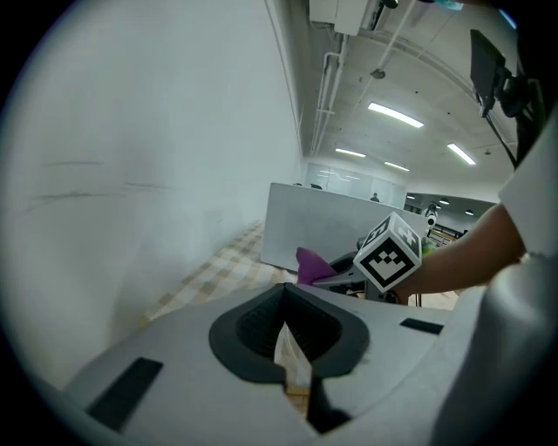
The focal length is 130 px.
Input: How far away from the viewer does the surface at 271,262 sit?
Options: 1.027 m | 0.393 m | 0.635 m
Output: 0.393 m
Input: distance camera the surface at 258,219
Options: 0.538 m | 0.793 m | 0.366 m | 1.167 m
Output: 1.167 m
Input: So how far away from us is the surface at 308,302 in this picture?
Options: 0.033 m | 0.072 m | 0.343 m | 0.157 m
Output: 0.072 m
Input: Need the camera-distance difference: the surface at 384,185 minus the surface at 194,272.
Options: 0.825 m | 8.308 m | 1.781 m | 3.847 m
Output: 3.847 m
